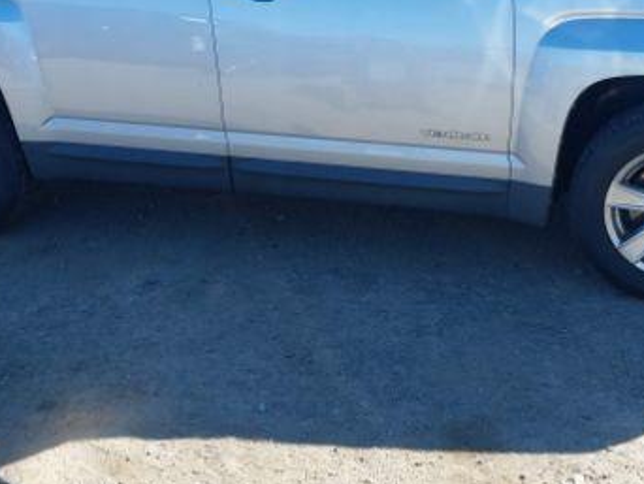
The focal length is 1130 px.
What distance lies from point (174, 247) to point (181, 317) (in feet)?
2.55

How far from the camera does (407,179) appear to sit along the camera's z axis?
185 inches

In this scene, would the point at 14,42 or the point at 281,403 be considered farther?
the point at 14,42

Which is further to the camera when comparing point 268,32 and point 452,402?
point 268,32

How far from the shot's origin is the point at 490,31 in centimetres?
435

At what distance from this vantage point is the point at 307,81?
4.67 metres

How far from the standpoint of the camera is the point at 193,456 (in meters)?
3.71

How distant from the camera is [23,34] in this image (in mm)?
5033

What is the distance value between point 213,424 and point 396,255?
1542 millimetres

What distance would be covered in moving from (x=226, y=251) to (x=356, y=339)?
3.62 ft

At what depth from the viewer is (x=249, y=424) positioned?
3.86 metres

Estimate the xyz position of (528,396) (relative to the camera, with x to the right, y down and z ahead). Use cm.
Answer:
(71, 53, 393)

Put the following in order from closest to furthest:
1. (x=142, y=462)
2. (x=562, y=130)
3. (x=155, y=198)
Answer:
(x=142, y=462), (x=562, y=130), (x=155, y=198)

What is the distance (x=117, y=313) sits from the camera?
469 cm

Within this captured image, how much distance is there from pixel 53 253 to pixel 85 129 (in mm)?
627

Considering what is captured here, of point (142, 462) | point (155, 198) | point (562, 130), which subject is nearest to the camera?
point (142, 462)

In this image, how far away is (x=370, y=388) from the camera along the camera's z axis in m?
4.03

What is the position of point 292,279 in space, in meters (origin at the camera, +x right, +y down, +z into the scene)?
(-0.13, 0.16, 4.94)

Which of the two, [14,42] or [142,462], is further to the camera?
[14,42]

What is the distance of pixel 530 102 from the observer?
439 centimetres

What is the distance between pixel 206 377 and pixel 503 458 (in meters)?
1.15

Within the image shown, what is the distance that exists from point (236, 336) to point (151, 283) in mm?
674

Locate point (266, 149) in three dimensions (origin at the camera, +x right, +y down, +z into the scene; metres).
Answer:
(-0.24, -0.40, 4.88)
